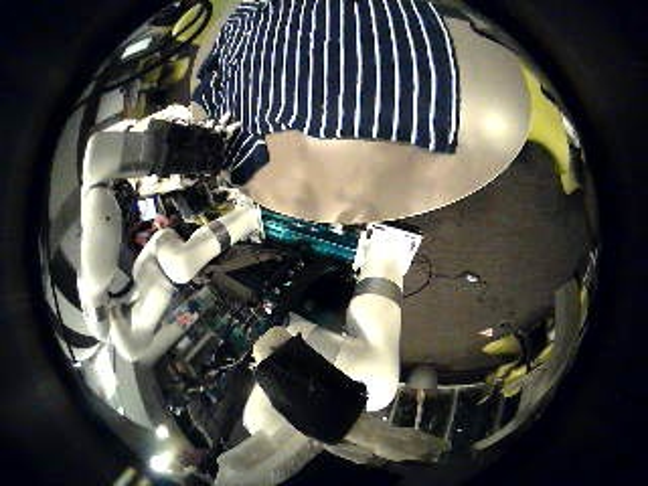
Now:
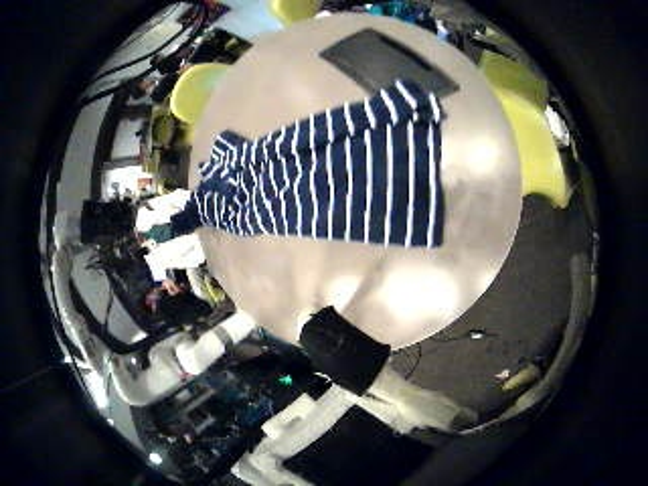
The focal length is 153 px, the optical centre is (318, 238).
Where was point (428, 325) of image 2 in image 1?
[480, 170]
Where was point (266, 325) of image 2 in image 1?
[275, 203]
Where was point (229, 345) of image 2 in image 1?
[226, 243]
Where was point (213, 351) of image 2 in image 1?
[206, 249]
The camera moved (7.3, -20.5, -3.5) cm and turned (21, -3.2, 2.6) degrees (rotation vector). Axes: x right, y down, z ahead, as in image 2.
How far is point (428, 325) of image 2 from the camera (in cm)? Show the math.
Match in image 1: (480, 170)
Lens distortion: too large to triangulate
Estimated depth ≈ 20.0 cm
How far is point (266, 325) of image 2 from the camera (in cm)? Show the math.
Match in image 1: (275, 203)
Lens distortion: too large to triangulate
Estimated depth ≈ 40.8 cm
